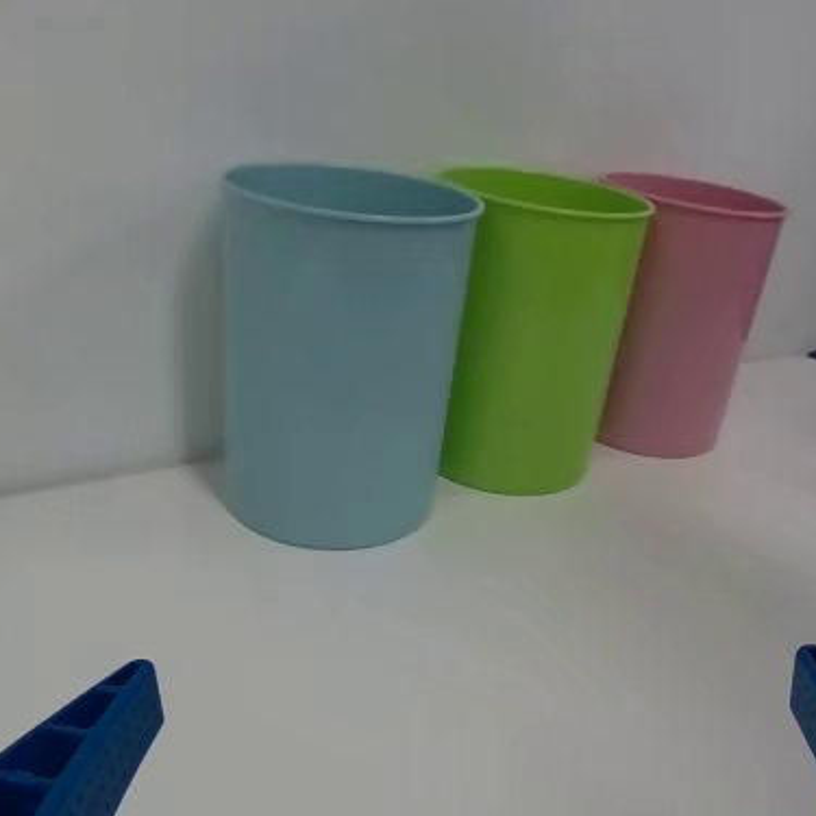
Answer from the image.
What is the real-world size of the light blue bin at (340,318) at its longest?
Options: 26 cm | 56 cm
26 cm
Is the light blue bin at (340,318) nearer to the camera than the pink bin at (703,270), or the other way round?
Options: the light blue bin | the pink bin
the light blue bin
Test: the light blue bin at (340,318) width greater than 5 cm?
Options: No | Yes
Yes
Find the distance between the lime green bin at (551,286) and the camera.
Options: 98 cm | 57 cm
57 cm
